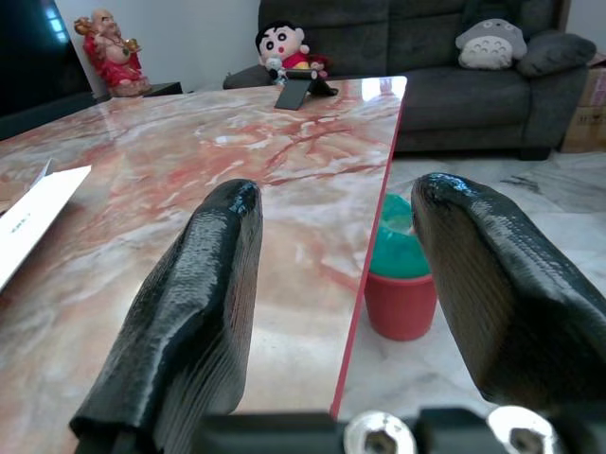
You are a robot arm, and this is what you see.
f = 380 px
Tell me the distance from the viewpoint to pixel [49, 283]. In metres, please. 0.347m
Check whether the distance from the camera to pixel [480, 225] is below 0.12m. yes
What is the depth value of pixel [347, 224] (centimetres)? 35.8cm
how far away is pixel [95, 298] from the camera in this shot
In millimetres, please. 318mm
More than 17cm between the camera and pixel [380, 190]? yes
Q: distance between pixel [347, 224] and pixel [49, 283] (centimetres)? 27.4cm
